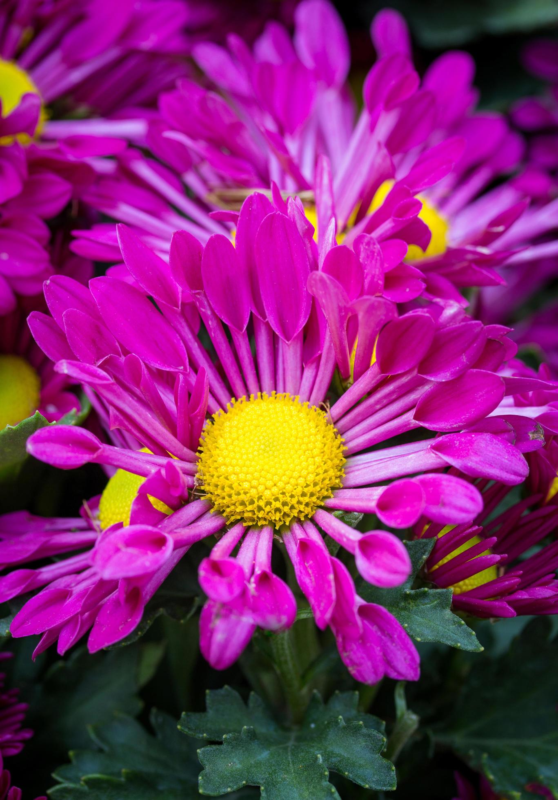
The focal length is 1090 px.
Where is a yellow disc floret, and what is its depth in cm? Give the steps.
Position in the image: (270, 459)
Edge pixels: (198, 470), (343, 448)
Apparent size = √((343 - 198)² + (470 - 448)²) = 147 px
Physical size ≈ 2.1 cm
Distance from the camera = focal length · physical size / apparent size = 1090 · 2.1 / 147 = 15.6 cm
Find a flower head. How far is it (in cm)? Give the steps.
Position in the image: (264, 435)
Edge pixels: (0, 547), (512, 347)
Apparent size = √((512 - 0)² + (547 - 347)²) = 550 px
Physical size ≈ 7.6 cm
Distance from the camera = focal length · physical size / apparent size = 1090 · 7.6 / 550 = 15.1 cm
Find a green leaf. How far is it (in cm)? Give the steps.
Position in the image: (423, 605)
Edge pixels: (363, 581), (472, 650)
Apparent size = √((472 - 363)² + (650 - 581)²) = 129 px
Physical size ≈ 1.7 cm
Distance from the camera = focal length · physical size / apparent size = 1090 · 1.7 / 129 = 14.4 cm
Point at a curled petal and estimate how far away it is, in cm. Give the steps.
Position in the image: (131, 551)
Edge pixels: (92, 561), (172, 541)
Apparent size = √((172 - 92)² + (561 - 541)²) = 82 px
Physical size ≈ 1.0 cm
Distance from the camera = focal length · physical size / apparent size = 1090 · 1.0 / 82 = 13.3 cm
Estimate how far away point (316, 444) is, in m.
0.15
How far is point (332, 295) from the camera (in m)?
0.15
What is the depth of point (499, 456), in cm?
14.1
